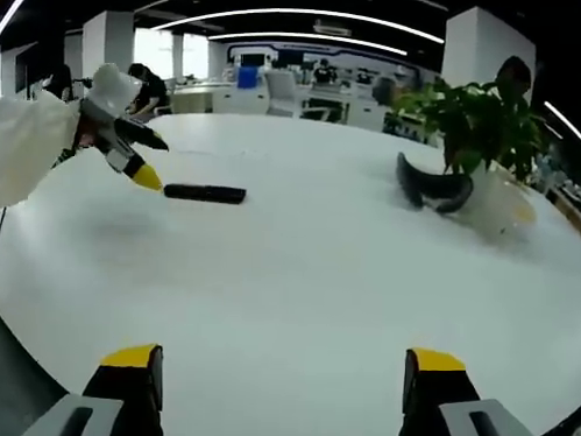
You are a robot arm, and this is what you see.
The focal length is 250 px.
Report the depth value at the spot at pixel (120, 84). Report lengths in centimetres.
about 23.0 cm

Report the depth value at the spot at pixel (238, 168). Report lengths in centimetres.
about 52.0 cm

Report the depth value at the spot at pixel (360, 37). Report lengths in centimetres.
about 411.5 cm

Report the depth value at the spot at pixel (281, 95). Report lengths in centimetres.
about 193.3 cm

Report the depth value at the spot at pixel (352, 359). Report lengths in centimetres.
about 19.2 cm

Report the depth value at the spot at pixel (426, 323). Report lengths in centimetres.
about 22.5 cm

